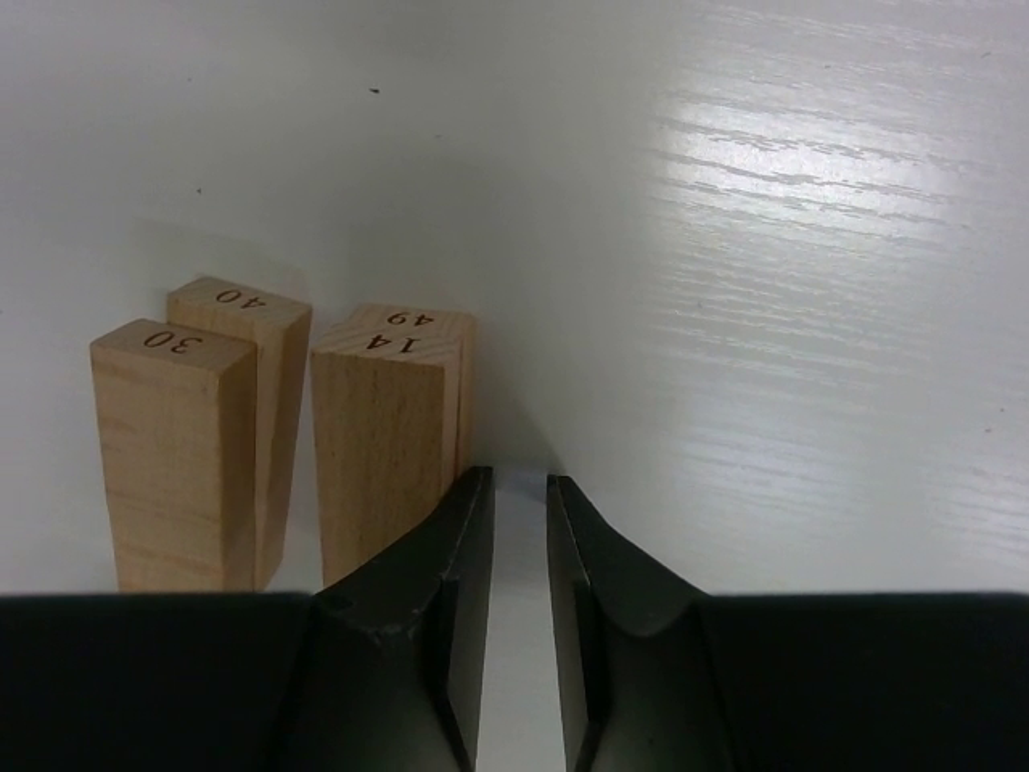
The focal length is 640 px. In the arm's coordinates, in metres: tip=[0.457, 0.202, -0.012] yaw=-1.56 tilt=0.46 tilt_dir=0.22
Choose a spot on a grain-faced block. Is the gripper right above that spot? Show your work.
Grain-faced block: at (172, 386)
Spot straight below the gripper: (514, 485)
Gap right in the image ~ -0.059 m
Gap up in the image ~ 0.035 m
Image right, in the arm's axes = (cos(yaw), sin(yaw)) = (cos(-1.56), sin(-1.56)) = (0.011, -1.000)
Image up, in the arm's axes = (-sin(yaw), cos(yaw)) = (1.000, 0.011)
Move = gap right * image right + gap up * image up = -0.059 * (0.011, -1.000) + 0.035 * (1.000, 0.011) = (0.034, 0.059) m
New position = tip + move = (0.457, 0.202) + (0.034, 0.059) = (0.491, 0.261) m
Length of the move = sqrt(0.034**2 + 0.059**2) = 0.068 m
Lined up (within 0.02 m)? 0.068 >= 0.02, so no
